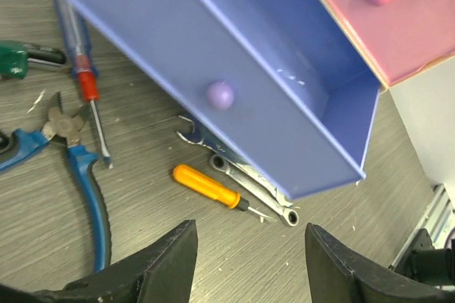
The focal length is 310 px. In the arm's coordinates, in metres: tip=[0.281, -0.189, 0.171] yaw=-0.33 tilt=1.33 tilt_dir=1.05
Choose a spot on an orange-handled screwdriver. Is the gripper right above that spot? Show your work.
Orange-handled screwdriver: at (186, 175)
Spot straight below the gripper: (137, 265)
Gap right in the picture ≈ 0.029 m
Gap up in the picture ≈ 0.086 m
Picture right, in the arm's axes = (cos(yaw), sin(yaw)) = (cos(-0.33), sin(-0.33)) = (0.946, -0.324)
Picture up, in the arm's axes = (-sin(yaw), cos(yaw)) = (0.324, 0.946)
Move = gap right * picture right + gap up * picture up = 0.029 * (0.946, -0.324) + 0.086 * (0.324, 0.946) = (0.055, 0.072) m
New position = tip + move = (0.281, -0.189) + (0.055, 0.072) = (0.336, -0.117) m
Length of the move = sqrt(0.055^2 + 0.072^2) = 0.091 m
Lined up (within 0.02 m)? 0.091 >= 0.02, so no
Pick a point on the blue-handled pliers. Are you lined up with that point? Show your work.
Blue-handled pliers: at (60, 127)
Spot straight below the gripper: (137, 265)
Gap right in the picture ≈ -0.080 m
Gap up in the picture ≈ 0.093 m
Picture right, in the arm's axes = (cos(yaw), sin(yaw)) = (cos(-0.33), sin(-0.33)) = (0.946, -0.324)
Picture up, in the arm's axes = (-sin(yaw), cos(yaw)) = (0.324, 0.946)
Move = gap right * picture right + gap up * picture up = -0.080 * (0.946, -0.324) + 0.093 * (0.324, 0.946) = (-0.046, 0.114) m
New position = tip + move = (0.281, -0.189) + (-0.046, 0.114) = (0.235, -0.075) m
Length of the move = sqrt((-0.046)^2 + 0.114^2) = 0.123 m
Lined up (within 0.02 m)? 0.123 >= 0.02, so no
